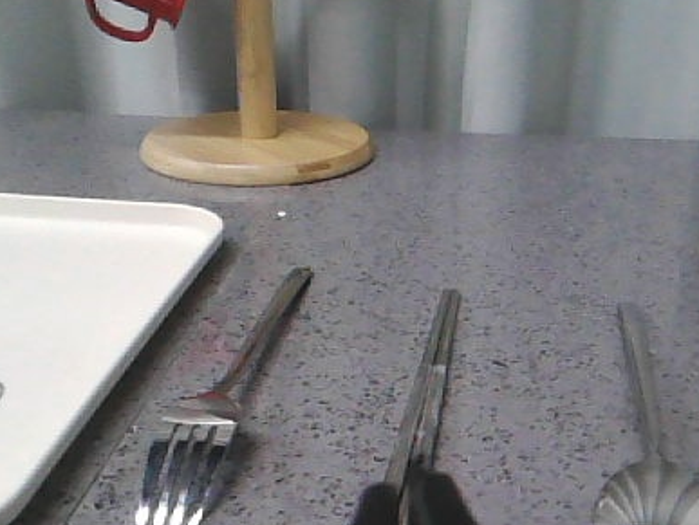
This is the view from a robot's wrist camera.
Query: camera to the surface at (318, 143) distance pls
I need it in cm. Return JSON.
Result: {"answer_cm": 57.2}
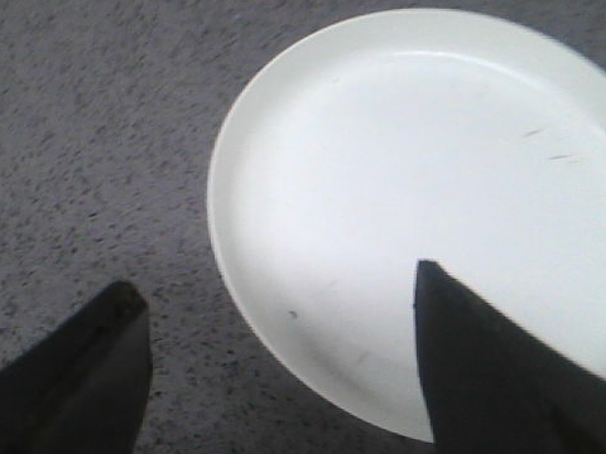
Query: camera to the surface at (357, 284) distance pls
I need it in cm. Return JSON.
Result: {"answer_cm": 25.3}
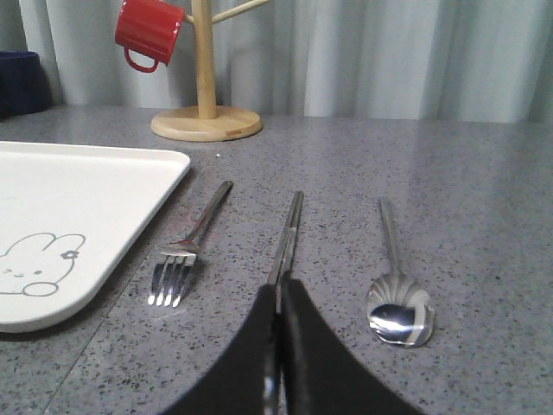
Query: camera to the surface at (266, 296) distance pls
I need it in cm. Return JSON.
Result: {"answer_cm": 10.3}
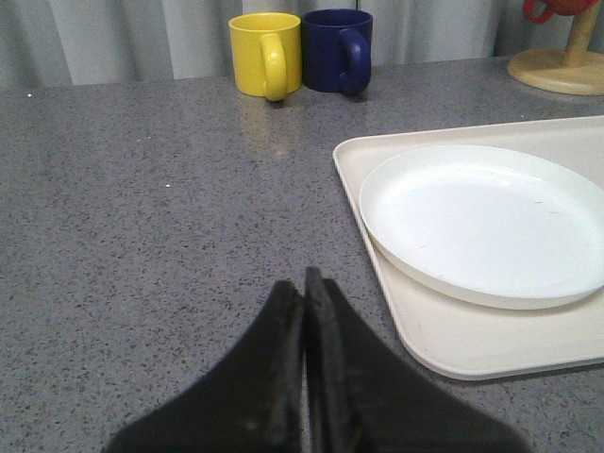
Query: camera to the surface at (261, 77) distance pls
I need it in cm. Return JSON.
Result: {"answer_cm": 55.9}
